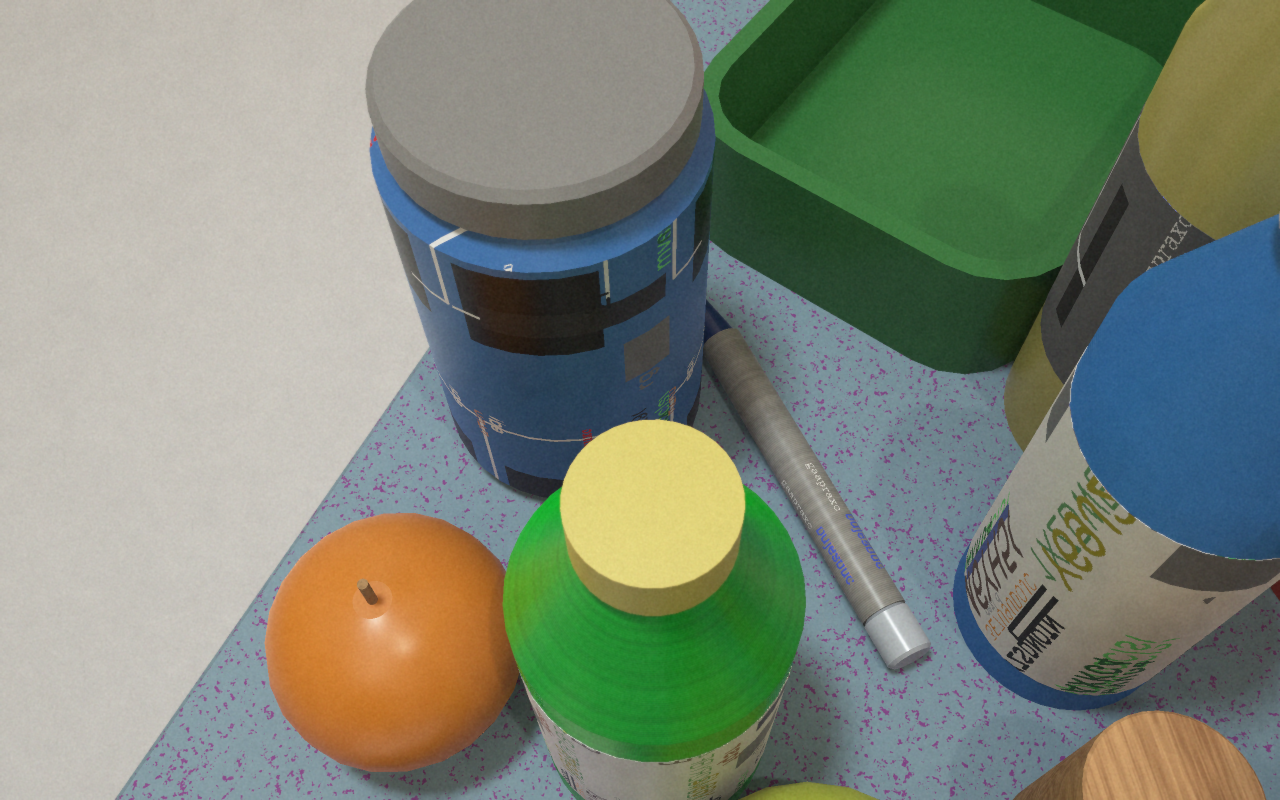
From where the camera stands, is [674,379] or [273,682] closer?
[273,682]

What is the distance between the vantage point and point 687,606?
0.626ft

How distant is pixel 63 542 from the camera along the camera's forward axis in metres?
1.050

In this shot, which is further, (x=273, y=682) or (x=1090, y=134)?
(x=1090, y=134)

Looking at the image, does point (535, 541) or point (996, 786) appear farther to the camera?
point (996, 786)

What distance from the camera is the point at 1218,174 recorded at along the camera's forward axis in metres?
0.230

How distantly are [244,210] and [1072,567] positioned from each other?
114.1cm

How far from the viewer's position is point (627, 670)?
0.202 metres

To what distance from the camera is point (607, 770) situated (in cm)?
23.6

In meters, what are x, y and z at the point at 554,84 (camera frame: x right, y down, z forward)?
(-0.017, -0.064, 0.235)

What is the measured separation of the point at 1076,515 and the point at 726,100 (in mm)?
188

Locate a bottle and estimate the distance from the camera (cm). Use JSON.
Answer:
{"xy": [654, 618], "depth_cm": 19.5}

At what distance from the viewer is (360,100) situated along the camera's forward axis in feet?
4.305

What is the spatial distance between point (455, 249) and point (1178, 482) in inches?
5.69

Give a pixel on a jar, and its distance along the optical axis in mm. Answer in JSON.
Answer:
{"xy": [549, 215], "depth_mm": 226}

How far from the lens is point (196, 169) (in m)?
1.266

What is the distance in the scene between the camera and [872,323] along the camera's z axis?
0.360m

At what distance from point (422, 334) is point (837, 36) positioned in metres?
0.791

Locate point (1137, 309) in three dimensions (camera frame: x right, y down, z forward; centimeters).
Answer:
(9.1, -1.6, 21.1)
